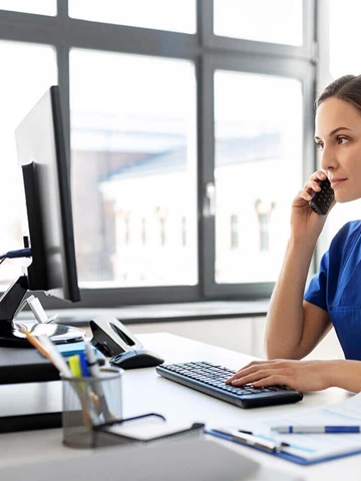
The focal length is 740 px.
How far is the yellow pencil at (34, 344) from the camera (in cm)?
99.1
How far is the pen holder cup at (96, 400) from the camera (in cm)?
90.0
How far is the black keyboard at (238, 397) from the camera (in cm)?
120.8
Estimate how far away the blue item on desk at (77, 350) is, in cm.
117.5
